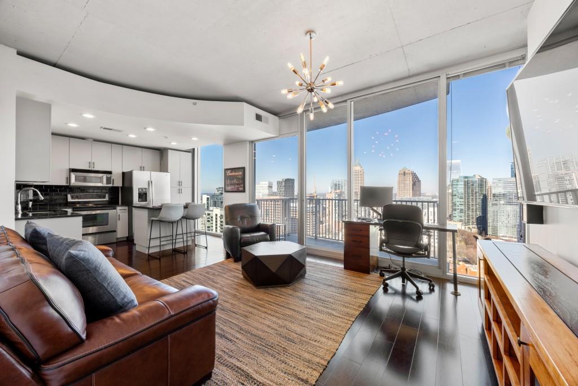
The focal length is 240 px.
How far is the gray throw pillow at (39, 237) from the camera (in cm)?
164.6
